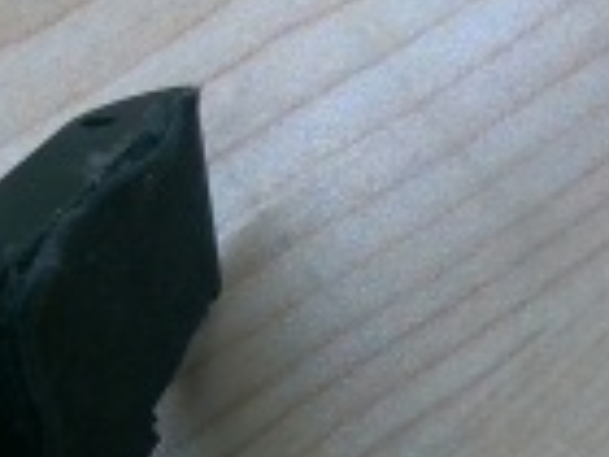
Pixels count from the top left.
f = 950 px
the point at column 180, row 319 camera range	8.7 cm
distance from camera to the point at column 341, row 119	11.0 cm
straight-line distance the point at column 341, row 119 to the point at column 384, row 54	1.0 cm
camera range to the point at column 384, row 54	11.2 cm
